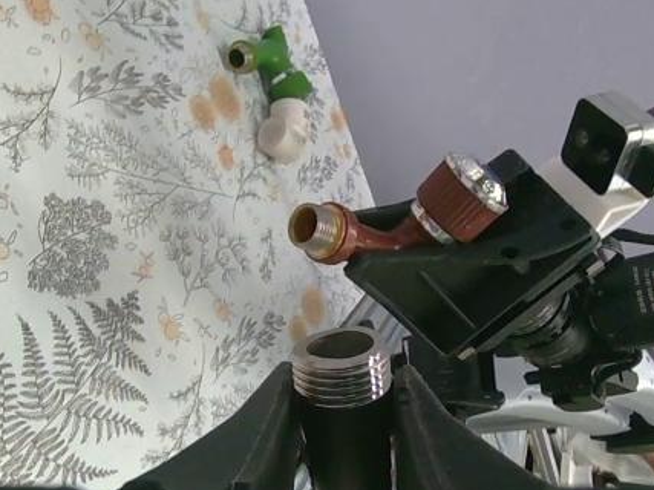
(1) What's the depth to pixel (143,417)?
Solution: That's 0.360 m.
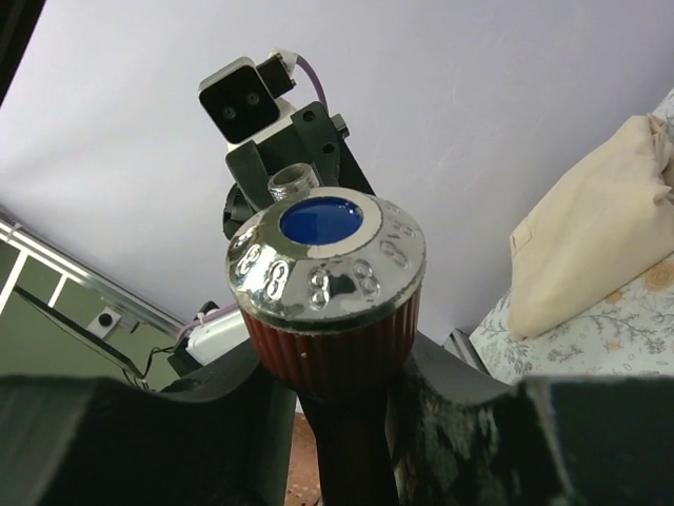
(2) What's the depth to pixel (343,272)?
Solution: That's 0.069 m.
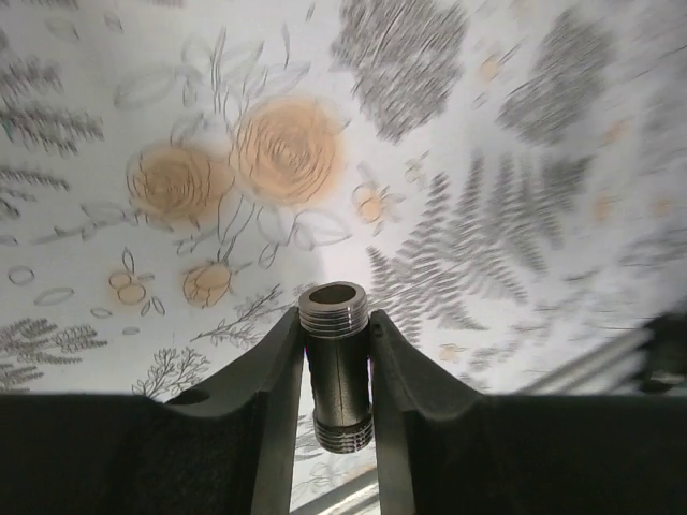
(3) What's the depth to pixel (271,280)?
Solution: That's 0.168 m.
